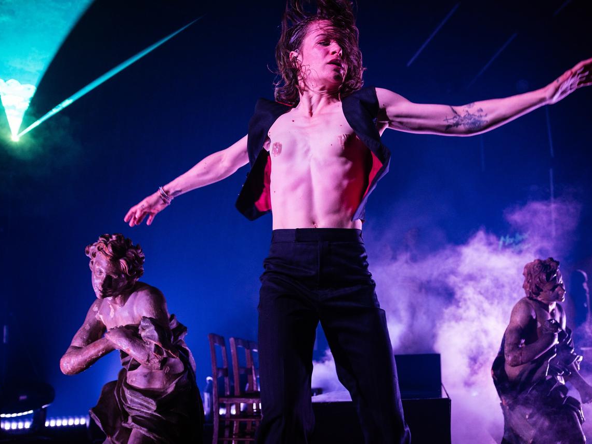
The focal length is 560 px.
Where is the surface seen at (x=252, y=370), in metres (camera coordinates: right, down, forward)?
(-0.47, 1.61, 6.03)

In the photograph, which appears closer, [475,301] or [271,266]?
[271,266]

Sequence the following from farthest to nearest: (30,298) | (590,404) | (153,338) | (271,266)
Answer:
(30,298) → (590,404) → (153,338) → (271,266)

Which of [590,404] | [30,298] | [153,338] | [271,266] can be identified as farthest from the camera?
[30,298]

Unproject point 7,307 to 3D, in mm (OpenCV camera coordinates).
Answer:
(-3572, 1057, 6874)

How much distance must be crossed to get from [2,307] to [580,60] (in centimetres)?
805

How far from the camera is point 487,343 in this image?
282 inches

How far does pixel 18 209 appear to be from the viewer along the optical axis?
23.2 ft

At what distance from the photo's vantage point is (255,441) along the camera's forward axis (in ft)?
6.19

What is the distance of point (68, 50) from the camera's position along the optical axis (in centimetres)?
738

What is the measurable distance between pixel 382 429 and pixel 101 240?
1.77 m

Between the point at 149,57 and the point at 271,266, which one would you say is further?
the point at 149,57

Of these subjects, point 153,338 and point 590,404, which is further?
point 590,404

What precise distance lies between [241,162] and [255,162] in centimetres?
26

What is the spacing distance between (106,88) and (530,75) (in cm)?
574

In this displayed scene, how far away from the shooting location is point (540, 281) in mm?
4075

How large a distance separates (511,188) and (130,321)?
235 inches

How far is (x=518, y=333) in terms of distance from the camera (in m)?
3.96

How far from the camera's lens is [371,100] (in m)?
2.23

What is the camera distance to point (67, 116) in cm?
732

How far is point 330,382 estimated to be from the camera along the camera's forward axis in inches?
297

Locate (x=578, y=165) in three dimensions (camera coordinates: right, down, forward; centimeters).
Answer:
(362, -72, 714)

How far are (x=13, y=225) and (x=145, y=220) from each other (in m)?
1.70
